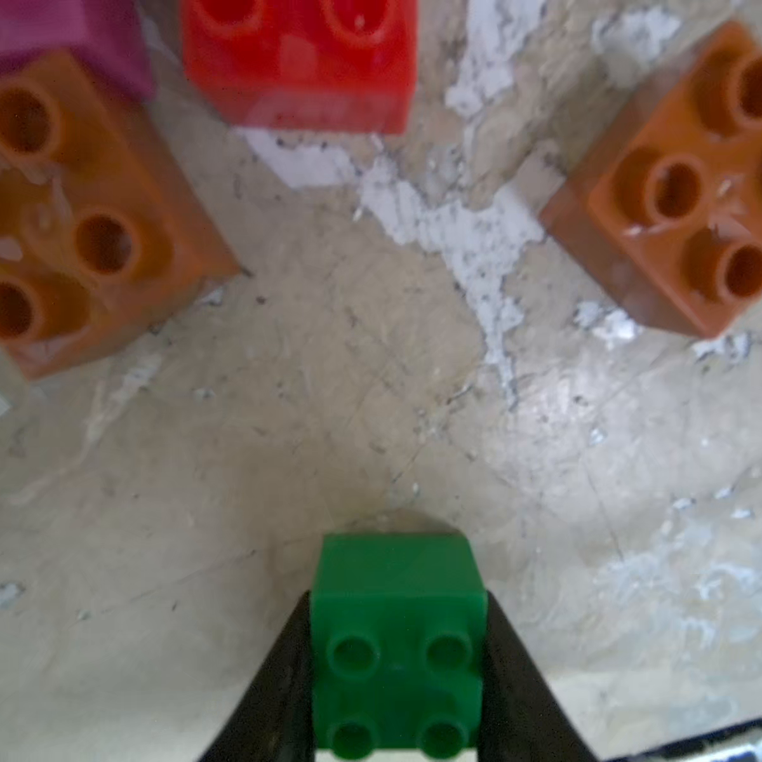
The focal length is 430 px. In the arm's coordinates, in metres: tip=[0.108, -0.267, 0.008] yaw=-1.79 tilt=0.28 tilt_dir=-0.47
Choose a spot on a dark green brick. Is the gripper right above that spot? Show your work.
Dark green brick: pixel (397, 660)
Spot straight below the gripper: (401, 615)
Offset right in the picture ≈ -0.002 m
Offset up in the picture ≈ 0.006 m (as if seen from straight overhead; perspective puts the point's pixel below the landing spot)
Picture right, in the arm's axes = (cos(yaw), sin(yaw)) = (cos(-1.79), sin(-1.79)) = (-0.217, -0.976)
Picture up, in the arm's axes = (-sin(yaw), cos(yaw)) = (0.976, -0.217)
Move = offset right * picture right + offset up * picture up = -0.002 * (-0.217, -0.976) + 0.006 * (0.976, -0.217) = (0.006, 0.001) m
Target = tip + move = (0.108, -0.267) + (0.006, 0.001) = (0.114, -0.266) m
Length of the move = sqrt(0.006^2 + 0.001^2) = 0.006 m
Lined up (within 0.02 m)? 0.006 < 0.02, so yes
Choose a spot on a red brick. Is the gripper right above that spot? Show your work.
Red brick: pixel (303, 58)
Spot straight below the gripper: (401, 615)
Offset right in the picture ≈ -0.015 m
Offset up in the picture ≈ 0.096 m
Picture right, in the arm's axes = (cos(yaw), sin(yaw)) = (cos(-1.79), sin(-1.79)) = (-0.217, -0.976)
Picture up, in the arm's axes = (-sin(yaw), cos(yaw)) = (0.976, -0.217)
Move = offset right * picture right + offset up * picture up = -0.015 * (-0.217, -0.976) + 0.096 * (0.976, -0.217) = (0.097, -0.006) m
Target = tip + move = (0.108, -0.267) + (0.097, -0.006) = (0.205, -0.273) m
Length of the move = sqrt(0.097^2 + (-0.006)^2) = 0.097 m
Lined up (within 0.02 m)? 0.097 >= 0.02, so no
